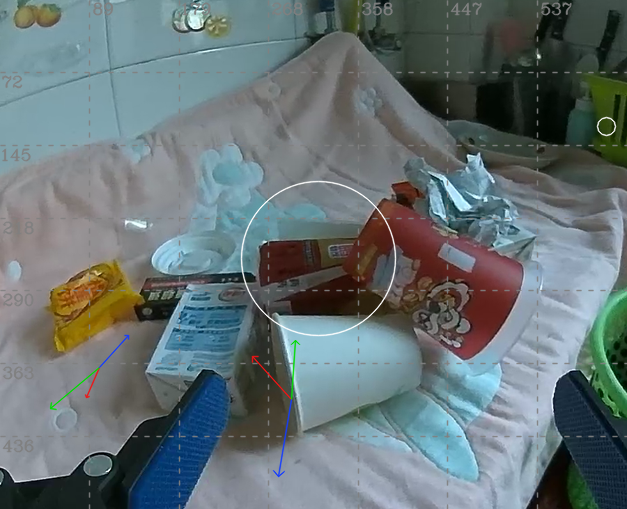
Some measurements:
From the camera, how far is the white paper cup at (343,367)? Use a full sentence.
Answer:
From the look of it, the white paper cup at (343,367) is 0.242 metres from the camera.
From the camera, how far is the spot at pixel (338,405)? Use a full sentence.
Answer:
The spot at pixel (338,405) sits 0.242 metres from the camera.
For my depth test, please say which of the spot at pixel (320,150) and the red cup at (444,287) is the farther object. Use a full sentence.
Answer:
In terms of distance to the camera, between the spot at pixel (320,150) and the red cup at (444,287) the larger belongs to the spot at pixel (320,150).
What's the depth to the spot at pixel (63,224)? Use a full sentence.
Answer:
From the viewpoint of this photo, the spot at pixel (63,224) is 0.459 metres away.
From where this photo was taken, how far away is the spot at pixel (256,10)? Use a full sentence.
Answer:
In this image, the depth of the spot at pixel (256,10) is roughly 0.597 metres.
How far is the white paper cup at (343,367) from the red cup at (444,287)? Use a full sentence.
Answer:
A straight line from the white paper cup at (343,367) to the red cup at (444,287) would be 0.077 metres long.
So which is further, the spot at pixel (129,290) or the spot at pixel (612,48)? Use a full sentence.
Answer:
As for the spot at pixel (129,290) and the spot at pixel (612,48), the farther away is the spot at pixel (612,48).
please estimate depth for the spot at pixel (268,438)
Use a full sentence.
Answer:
In this image, the depth of the spot at pixel (268,438) is roughly 0.256 metres.
